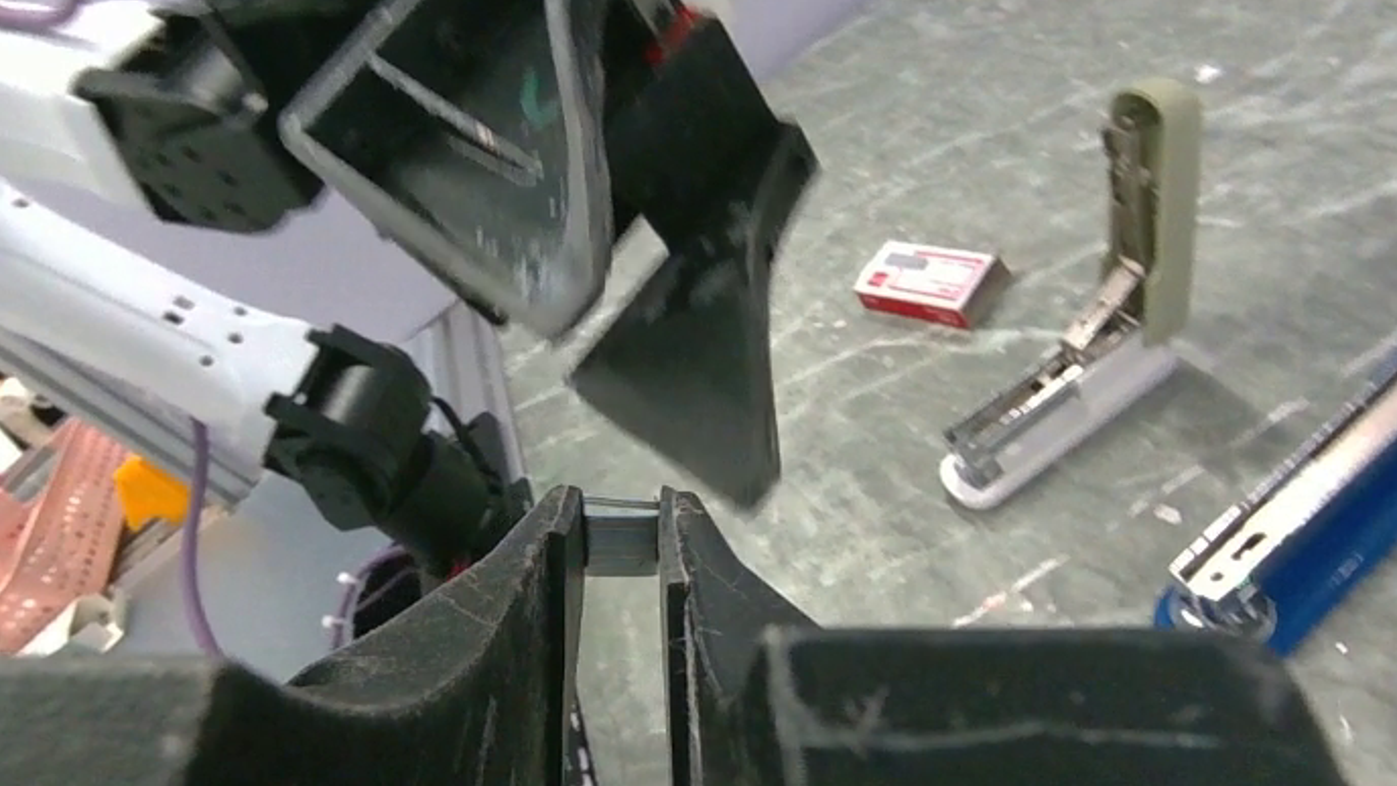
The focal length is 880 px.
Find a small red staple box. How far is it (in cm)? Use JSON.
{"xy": [928, 283], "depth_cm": 44.2}
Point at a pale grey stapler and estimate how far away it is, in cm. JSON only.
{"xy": [1081, 395], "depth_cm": 34.5}
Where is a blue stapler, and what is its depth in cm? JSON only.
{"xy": [1385, 466], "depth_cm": 27.6}
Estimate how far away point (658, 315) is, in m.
0.23
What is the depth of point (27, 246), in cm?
40.6
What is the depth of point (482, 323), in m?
0.74
